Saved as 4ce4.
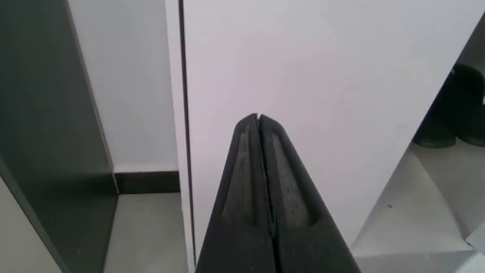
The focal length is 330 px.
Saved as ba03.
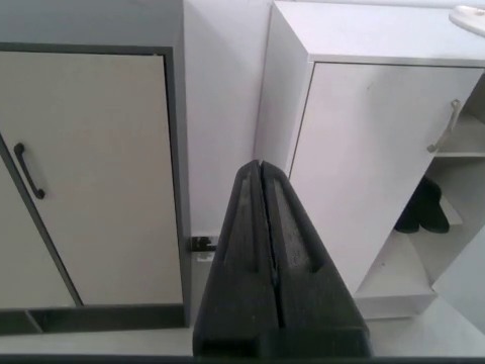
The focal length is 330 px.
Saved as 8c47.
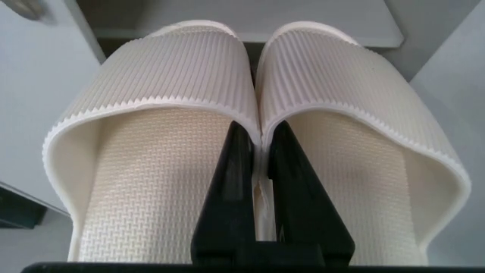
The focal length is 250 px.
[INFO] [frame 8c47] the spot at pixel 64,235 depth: 69.9 centimetres
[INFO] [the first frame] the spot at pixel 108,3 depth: 46.0 centimetres
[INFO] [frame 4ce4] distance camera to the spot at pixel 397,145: 35.8 centimetres
